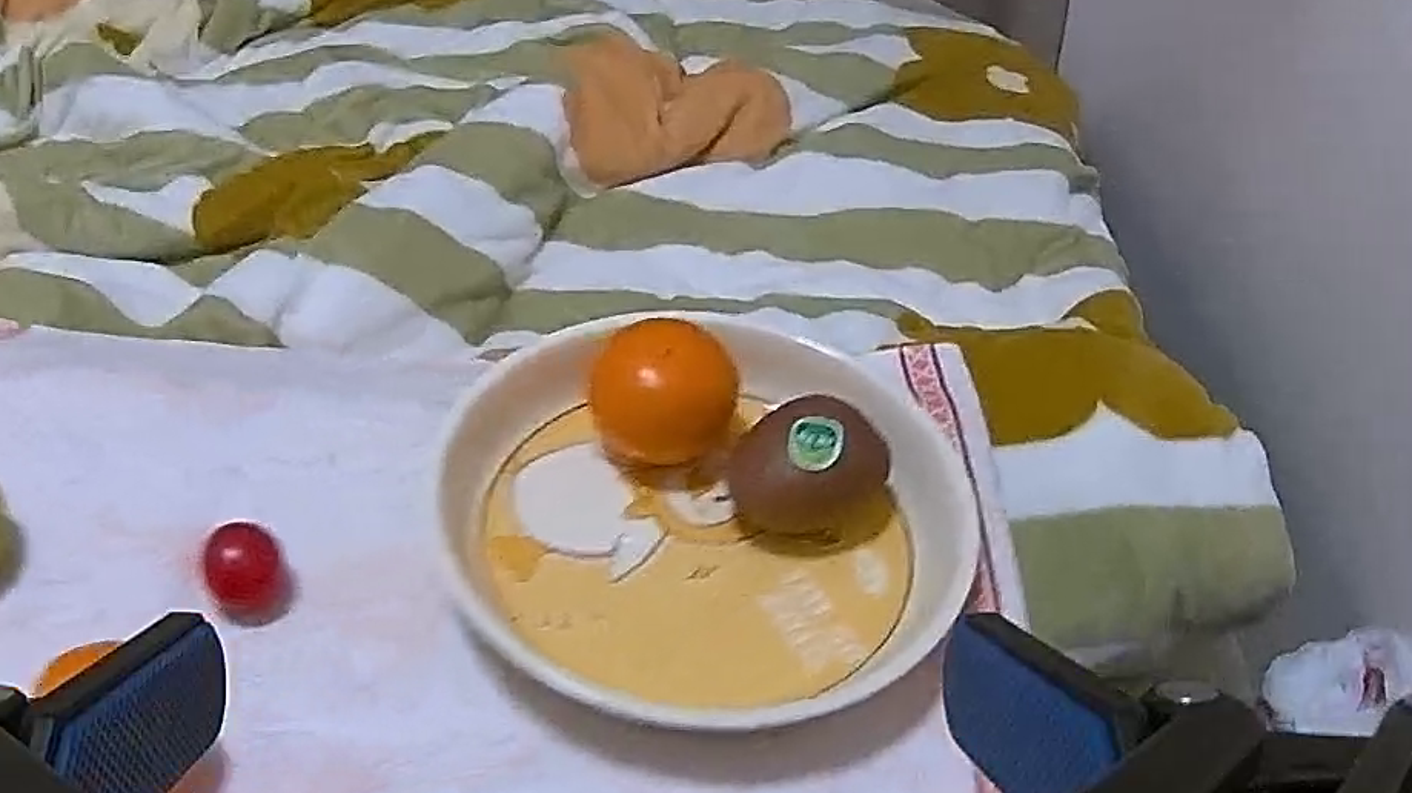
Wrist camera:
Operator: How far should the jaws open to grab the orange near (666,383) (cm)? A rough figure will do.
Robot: Close to 6cm.
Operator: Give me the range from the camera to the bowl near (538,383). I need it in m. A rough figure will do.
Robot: About 0.46m from the camera.
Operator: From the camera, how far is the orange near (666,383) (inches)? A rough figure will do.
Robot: Approximately 17in.
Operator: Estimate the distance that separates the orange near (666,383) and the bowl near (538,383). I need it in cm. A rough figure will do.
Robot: Roughly 6cm in a straight line.
